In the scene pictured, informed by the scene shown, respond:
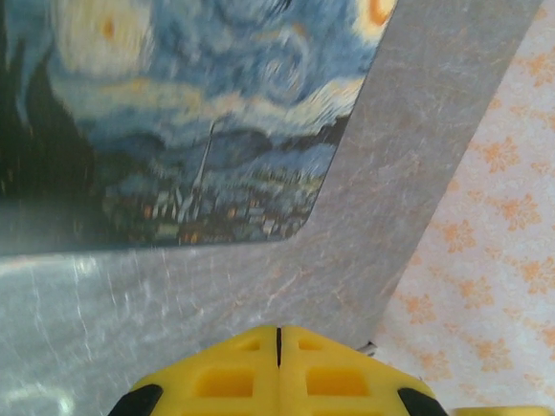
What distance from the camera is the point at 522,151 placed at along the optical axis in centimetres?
57.0

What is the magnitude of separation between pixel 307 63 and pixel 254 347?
0.329 ft

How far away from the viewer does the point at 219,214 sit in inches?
5.45

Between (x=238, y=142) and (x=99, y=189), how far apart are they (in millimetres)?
48

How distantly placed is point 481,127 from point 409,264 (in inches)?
10.08

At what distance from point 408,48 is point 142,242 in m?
0.297

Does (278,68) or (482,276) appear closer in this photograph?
(278,68)

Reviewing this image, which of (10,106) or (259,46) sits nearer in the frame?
(10,106)

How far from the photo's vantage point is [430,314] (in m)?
0.628

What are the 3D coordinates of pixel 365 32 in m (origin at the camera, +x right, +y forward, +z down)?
(0.035, 0.151, -0.071)

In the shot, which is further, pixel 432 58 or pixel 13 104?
pixel 432 58

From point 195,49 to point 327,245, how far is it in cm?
29.6

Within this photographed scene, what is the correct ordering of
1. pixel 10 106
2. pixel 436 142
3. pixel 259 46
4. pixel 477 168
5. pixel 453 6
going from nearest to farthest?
pixel 10 106
pixel 259 46
pixel 453 6
pixel 436 142
pixel 477 168

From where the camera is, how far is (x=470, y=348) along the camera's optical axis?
0.586 meters

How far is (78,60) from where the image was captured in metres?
0.084

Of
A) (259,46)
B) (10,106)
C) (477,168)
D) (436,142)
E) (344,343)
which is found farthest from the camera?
(477,168)

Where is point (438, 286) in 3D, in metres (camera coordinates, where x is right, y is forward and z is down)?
(0.267, 0.624, 0.130)

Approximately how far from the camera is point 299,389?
63 mm

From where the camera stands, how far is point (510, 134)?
22.93 inches

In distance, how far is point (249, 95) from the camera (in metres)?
0.123

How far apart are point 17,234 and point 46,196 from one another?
0.038 ft

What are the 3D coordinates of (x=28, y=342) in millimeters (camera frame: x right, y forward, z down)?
(-127, 190, 69)

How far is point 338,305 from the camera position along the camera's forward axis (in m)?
0.469
